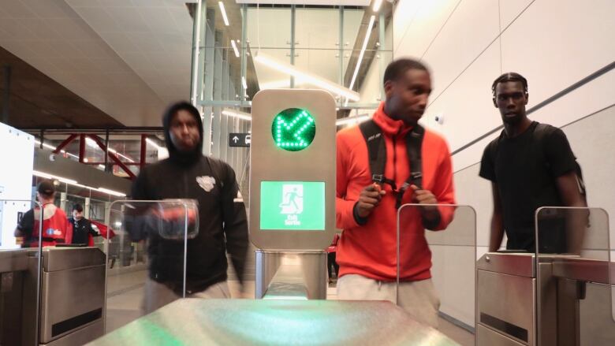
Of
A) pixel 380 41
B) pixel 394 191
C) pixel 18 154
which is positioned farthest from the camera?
pixel 380 41

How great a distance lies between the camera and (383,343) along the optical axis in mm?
470

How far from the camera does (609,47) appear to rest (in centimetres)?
288

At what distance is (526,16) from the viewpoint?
404 cm

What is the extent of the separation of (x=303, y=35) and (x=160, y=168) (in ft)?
27.8

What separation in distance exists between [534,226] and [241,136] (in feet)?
21.8

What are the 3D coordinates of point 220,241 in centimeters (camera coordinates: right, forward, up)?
(-37, 222, -29)

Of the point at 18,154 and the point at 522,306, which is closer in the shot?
the point at 522,306

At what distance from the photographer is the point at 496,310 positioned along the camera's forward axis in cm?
241

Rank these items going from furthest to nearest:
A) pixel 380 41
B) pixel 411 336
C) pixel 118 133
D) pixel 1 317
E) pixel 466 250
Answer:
pixel 118 133, pixel 380 41, pixel 1 317, pixel 466 250, pixel 411 336

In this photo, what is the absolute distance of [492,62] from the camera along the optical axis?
4777 millimetres

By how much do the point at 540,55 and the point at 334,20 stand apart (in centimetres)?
688

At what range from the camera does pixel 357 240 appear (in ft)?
5.56

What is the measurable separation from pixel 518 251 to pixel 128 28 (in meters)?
8.86

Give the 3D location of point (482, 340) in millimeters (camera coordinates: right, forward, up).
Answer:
(863, 2557, -827)

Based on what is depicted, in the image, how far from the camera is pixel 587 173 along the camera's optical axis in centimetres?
311

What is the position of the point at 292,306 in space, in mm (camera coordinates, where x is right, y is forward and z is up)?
(-19, 636, -164)

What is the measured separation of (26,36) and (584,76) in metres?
9.71

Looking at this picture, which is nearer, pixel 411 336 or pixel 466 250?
pixel 411 336

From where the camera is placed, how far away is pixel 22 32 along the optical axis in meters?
9.49

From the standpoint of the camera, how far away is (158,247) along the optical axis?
2150 millimetres

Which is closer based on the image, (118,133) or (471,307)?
(471,307)

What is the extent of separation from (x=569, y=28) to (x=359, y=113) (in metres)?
8.38
